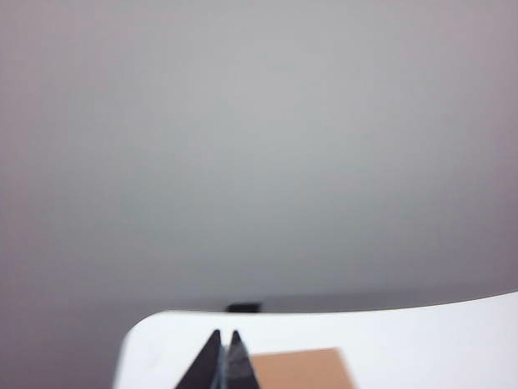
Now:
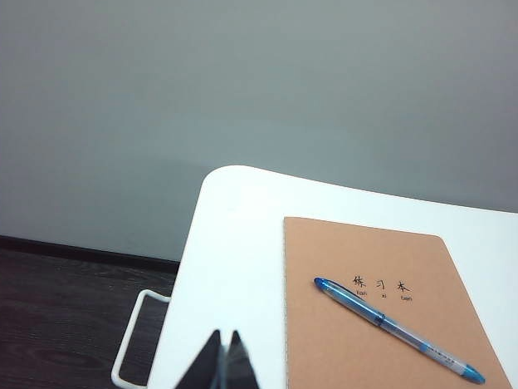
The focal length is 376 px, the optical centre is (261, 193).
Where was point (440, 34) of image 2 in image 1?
[320, 162]
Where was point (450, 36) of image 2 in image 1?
[329, 163]
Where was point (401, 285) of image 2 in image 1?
out of view
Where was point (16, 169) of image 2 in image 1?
out of view
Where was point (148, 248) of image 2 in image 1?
out of view
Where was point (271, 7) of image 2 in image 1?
[181, 161]
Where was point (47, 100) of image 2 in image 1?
out of view
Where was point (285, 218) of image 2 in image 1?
hidden
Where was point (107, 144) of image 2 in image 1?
[38, 297]
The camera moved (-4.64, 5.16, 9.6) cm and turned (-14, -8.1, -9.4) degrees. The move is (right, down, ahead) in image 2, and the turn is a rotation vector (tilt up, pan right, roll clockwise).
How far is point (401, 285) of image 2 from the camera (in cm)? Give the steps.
In image 1: out of view, so can't triangulate
Estimated depth ≈ 36.2 cm
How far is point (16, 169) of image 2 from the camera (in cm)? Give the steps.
In image 1: out of view, so can't triangulate
Estimated depth ≈ 95.2 cm
